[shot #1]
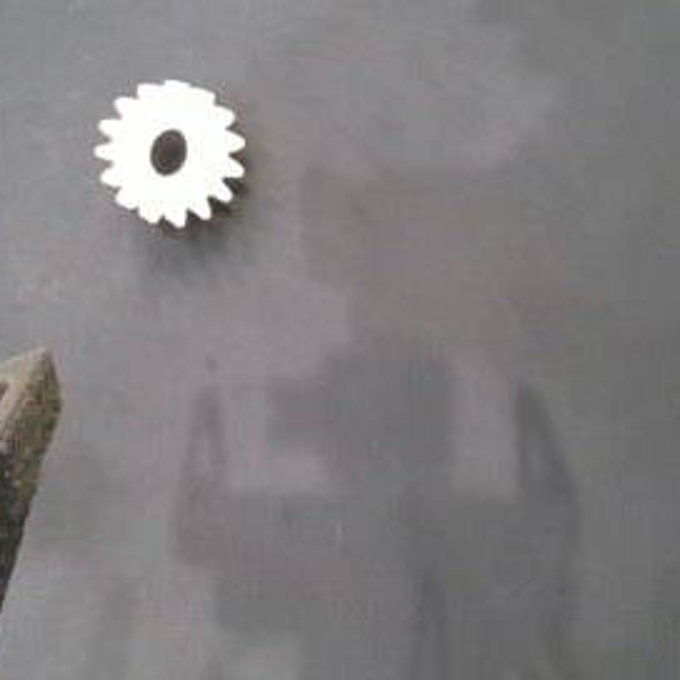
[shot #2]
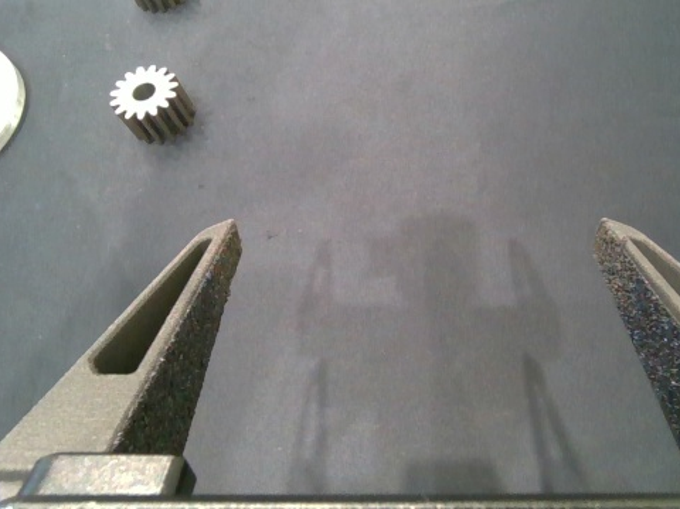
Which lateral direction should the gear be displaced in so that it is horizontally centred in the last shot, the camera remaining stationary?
right

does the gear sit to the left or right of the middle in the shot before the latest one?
left

